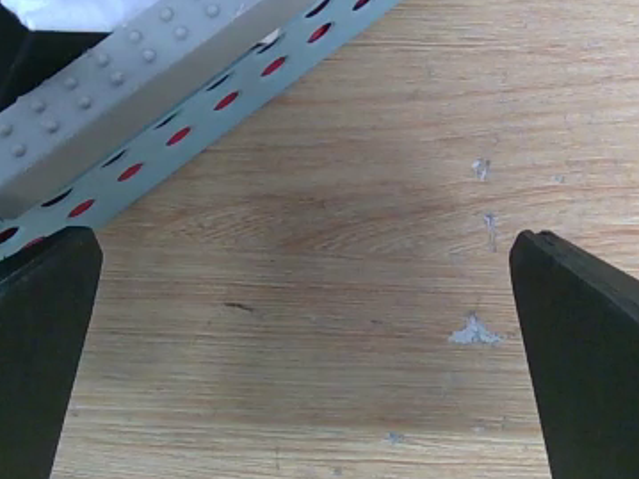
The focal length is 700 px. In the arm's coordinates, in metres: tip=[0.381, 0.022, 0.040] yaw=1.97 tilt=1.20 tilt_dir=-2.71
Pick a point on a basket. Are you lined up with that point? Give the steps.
Basket: pixel (169, 82)
Where the gripper would land if lowered vertically: (291, 278)
Offset right in the picture: about -0.013 m
Offset up in the picture: about 0.022 m
Picture right, in the arm's axes = (cos(yaw), sin(yaw)) = (cos(1.97), sin(1.97)) = (-0.389, 0.921)
Picture up, in the arm's axes = (-sin(yaw), cos(yaw)) = (-0.921, -0.389)
Move = offset right * picture right + offset up * picture up = -0.013 * (-0.389, 0.921) + 0.022 * (-0.921, -0.389) = (-0.015, -0.021) m
New position = tip + move = (0.381, 0.022) + (-0.015, -0.021) = (0.366, 0.001) m
Length of the move = sqrt((-0.015)^2 + (-0.021)^2) = 0.026 m
Lined up (within 0.02 m)? 0.026 >= 0.02, so no
